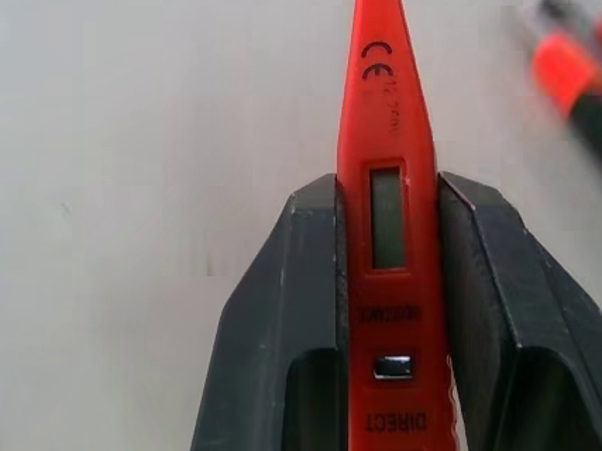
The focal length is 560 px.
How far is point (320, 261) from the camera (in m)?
0.071
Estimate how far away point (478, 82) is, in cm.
13.7
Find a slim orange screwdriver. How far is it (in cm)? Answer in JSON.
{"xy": [385, 151], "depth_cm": 8.9}
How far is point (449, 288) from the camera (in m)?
0.082
